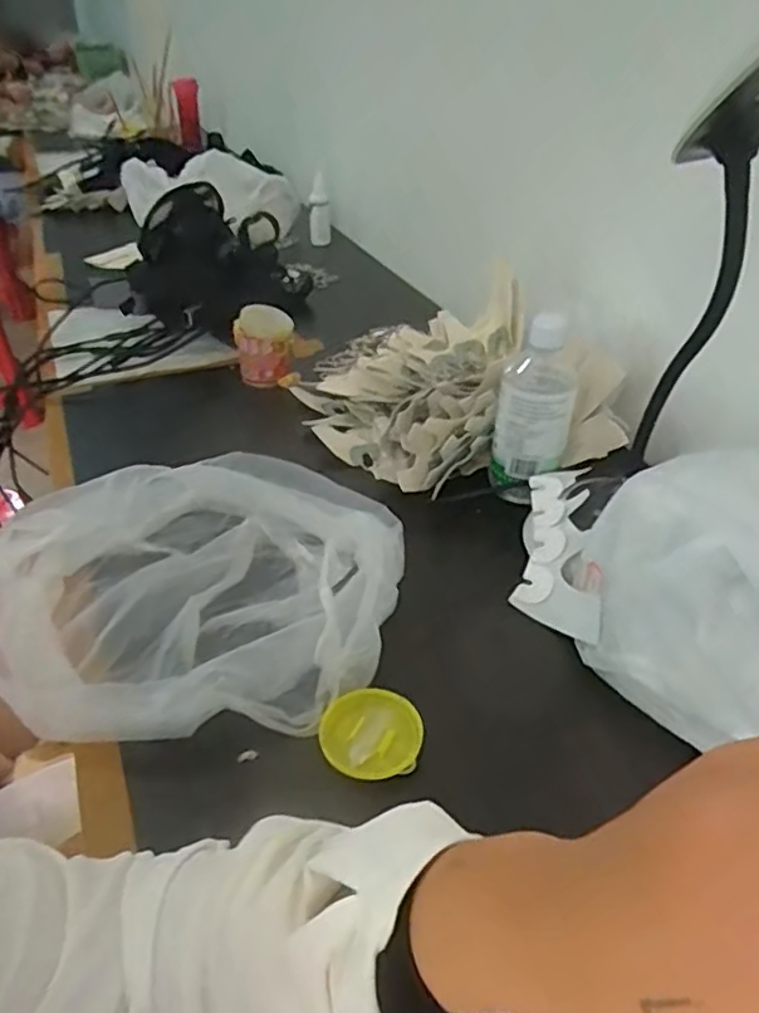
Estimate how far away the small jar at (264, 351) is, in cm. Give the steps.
Opposite edges: (264, 304), (264, 388)
Real size ≈ 10.6 cm
Size in pixels = 388 - 304 = 84 px
Focal length ≈ 720 px
Distance from the camera = focal length * real size / size in pixels = 720 * 10.6 / 84 = 90.9 cm
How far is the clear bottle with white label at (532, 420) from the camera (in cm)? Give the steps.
Opposite edges: (555, 312), (516, 504)
Real size ≈ 18.3 cm
Size in pixels = sqrt((555 - 516)^2 + (504 - 312)^2) = 196 px
Distance from the camera = focal length * real size / size in pixels = 720 * 18.3 / 196 = 67.2 cm
